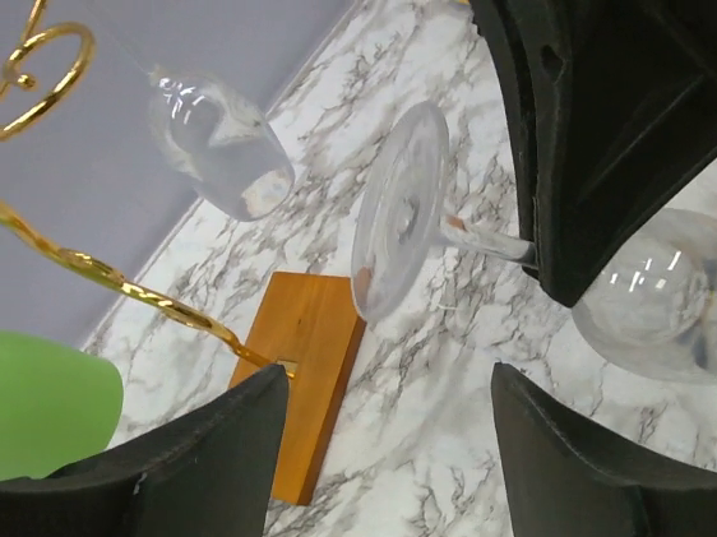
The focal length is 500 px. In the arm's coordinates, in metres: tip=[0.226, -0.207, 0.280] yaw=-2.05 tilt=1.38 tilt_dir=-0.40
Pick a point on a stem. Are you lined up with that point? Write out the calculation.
Stem: at (461, 235)
Spot straight below the gripper: (543, 496)
Offset right in the picture ≈ 0.025 m, ignoring height (the point only appears left of the landing spot because of the viewpoint)
Offset up in the picture ≈ 0.043 m
Picture right, in the arm's axes = (cos(yaw), sin(yaw)) = (cos(-2.05), sin(-2.05)) = (-0.461, -0.887)
Picture up, in the arm's axes = (-sin(yaw), cos(yaw)) = (0.887, -0.461)
Move = offset right × picture right + offset up × picture up = 0.025 × (-0.461, -0.887) + 0.043 × (0.887, -0.461) = (0.027, -0.042) m
Target = tip + move = (0.226, -0.207) + (0.027, -0.042) = (0.253, -0.249) m
Length of the move = √(0.027² + (-0.042)²) = 0.050 m
Lined up (within 0.02 m)? 0.050 ≥ 0.02, so no
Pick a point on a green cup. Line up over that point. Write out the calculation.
Green cup: at (60, 392)
Spot straight below the gripper: (543, 496)
Offset right in the picture ≈ -0.220 m
Offset up in the picture ≈ 0.038 m
Picture right, in the arm's axes = (cos(yaw), sin(yaw)) = (cos(-2.05), sin(-2.05)) = (-0.461, -0.887)
Picture up, in the arm's axes = (-sin(yaw), cos(yaw)) = (0.887, -0.461)
Move = offset right × picture right + offset up × picture up = -0.220 × (-0.461, -0.887) + 0.038 × (0.887, -0.461) = (0.135, 0.178) m
Target = tip + move = (0.226, -0.207) + (0.135, 0.178) = (0.361, -0.029) m
Length of the move = √(0.135² + 0.178²) = 0.223 m
Lined up before moving (within 0.02 m)? 0.223 ≥ 0.02, so no
